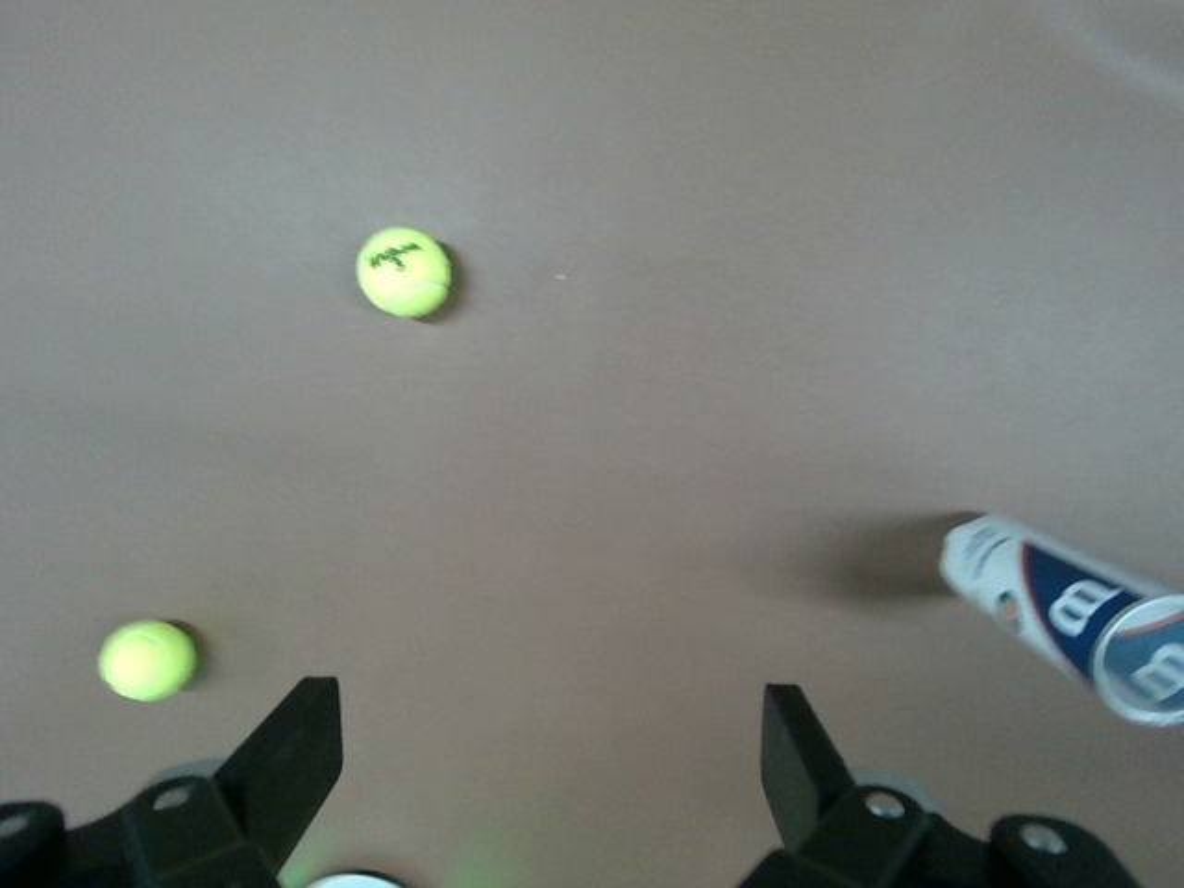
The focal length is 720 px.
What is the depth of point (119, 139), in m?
0.60
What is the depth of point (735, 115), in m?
0.56
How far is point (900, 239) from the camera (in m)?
0.57
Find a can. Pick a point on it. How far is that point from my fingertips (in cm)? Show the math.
Where the fingertips would meet: pixel (552, 723), depth: about 16.4 cm
Can: pixel (1107, 624), depth: about 41.2 cm
Ahead = object depth - fingertip depth = 41.2 - 16.4 = 24.8 cm
Right of the fingertips: about 30.6 cm
Down from the fingertips: about 3.8 cm
Distance = sqrt(ahead^2 + right^2 + down^2) = sqrt(24.8^2 + 30.6^2 + 3.8^2) = 39.6 cm
